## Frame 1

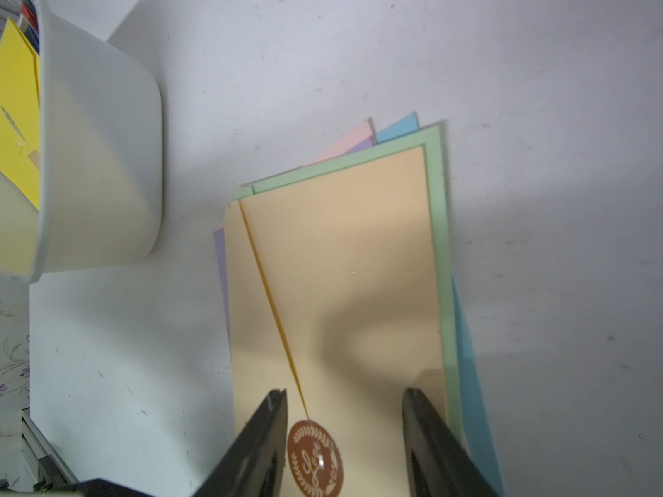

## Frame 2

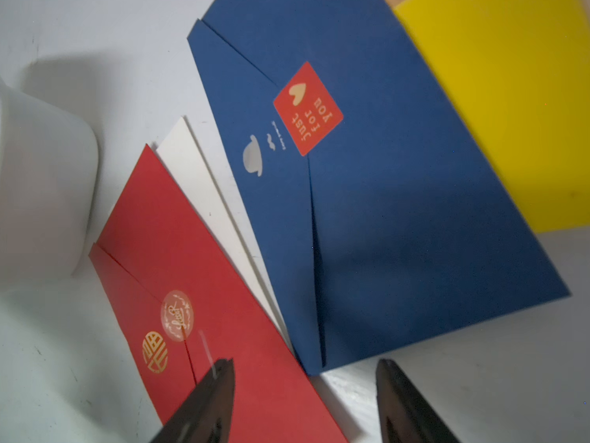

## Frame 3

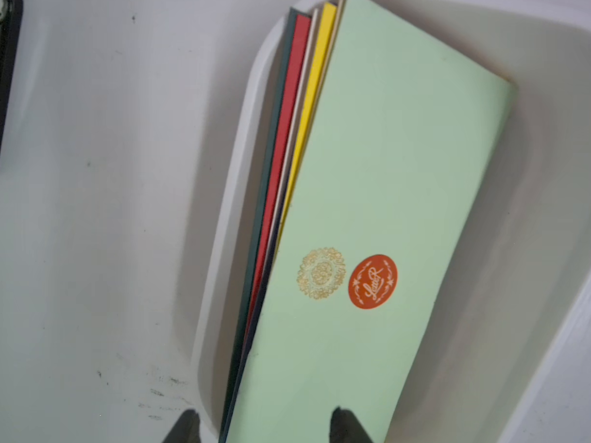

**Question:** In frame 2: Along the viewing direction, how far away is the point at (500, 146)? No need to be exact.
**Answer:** about 9 centimetres

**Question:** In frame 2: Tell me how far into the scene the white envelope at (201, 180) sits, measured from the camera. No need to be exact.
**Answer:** about 18 centimetres

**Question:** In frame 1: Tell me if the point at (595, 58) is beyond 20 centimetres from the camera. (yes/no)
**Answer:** no

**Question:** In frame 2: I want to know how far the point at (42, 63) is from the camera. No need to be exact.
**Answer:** about 32 centimetres

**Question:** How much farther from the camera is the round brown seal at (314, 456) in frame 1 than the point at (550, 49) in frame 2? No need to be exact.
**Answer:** 4 centimetres

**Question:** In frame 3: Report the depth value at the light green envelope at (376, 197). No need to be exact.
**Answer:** about 16 centimetres

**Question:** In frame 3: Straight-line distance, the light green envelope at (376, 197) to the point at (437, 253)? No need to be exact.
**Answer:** about 5 centimetres

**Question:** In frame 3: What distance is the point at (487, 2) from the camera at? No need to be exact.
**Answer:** about 13 centimetres

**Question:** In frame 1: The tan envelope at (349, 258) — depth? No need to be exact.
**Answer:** about 11 centimetres

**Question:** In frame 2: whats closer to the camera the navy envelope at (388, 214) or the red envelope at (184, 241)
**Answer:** the navy envelope

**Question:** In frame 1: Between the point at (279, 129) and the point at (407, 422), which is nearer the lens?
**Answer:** the point at (407, 422)

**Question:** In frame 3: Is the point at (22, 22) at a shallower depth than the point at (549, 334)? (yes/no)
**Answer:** no

